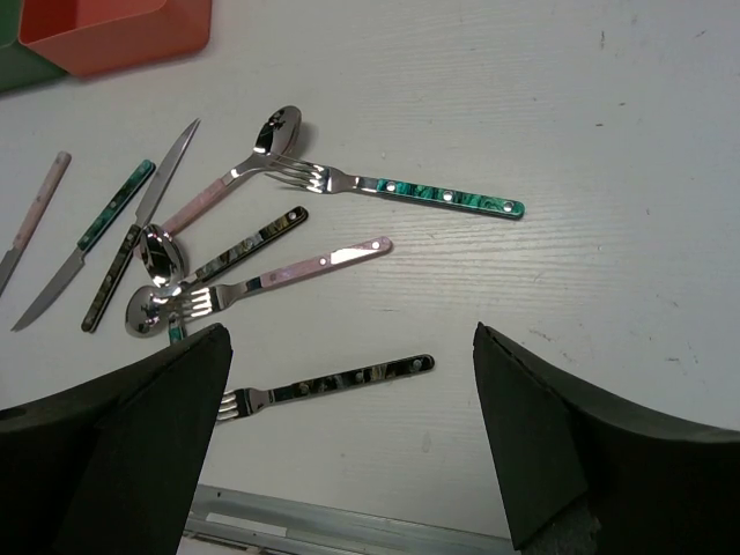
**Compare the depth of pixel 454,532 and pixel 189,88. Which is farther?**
Out of pixel 454,532 and pixel 189,88, the one further from the camera is pixel 189,88.

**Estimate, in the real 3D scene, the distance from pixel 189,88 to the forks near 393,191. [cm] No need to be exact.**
In the real scene, pixel 189,88 and the forks near 393,191 are separated by 25 centimeters, point to point.

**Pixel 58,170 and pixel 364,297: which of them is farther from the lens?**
Of pixel 58,170 and pixel 364,297, the one farther from the camera is pixel 58,170.

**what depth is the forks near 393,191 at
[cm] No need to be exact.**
From where the picture was taken, the forks near 393,191 is about 36 centimeters away.

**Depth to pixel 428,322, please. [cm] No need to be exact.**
The depth of pixel 428,322 is 35 centimeters.

